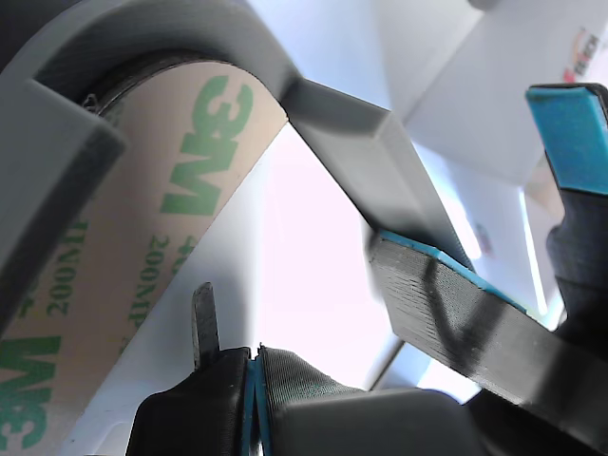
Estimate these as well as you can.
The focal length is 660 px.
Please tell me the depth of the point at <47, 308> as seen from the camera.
around 9.0 cm
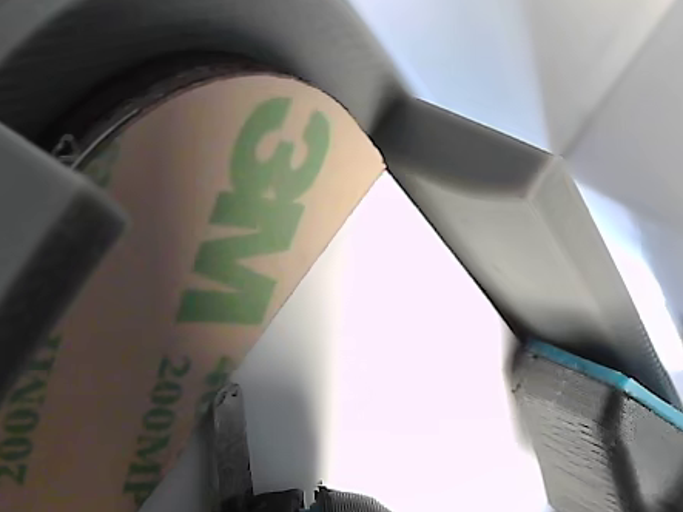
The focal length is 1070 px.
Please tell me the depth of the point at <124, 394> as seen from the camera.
around 10.0 cm
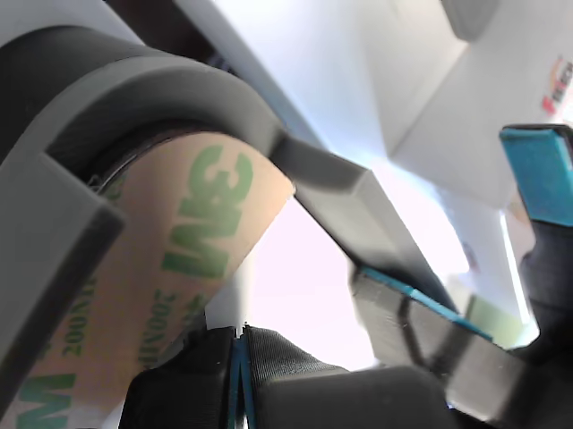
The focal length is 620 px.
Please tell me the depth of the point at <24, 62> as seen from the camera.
around 11.5 cm
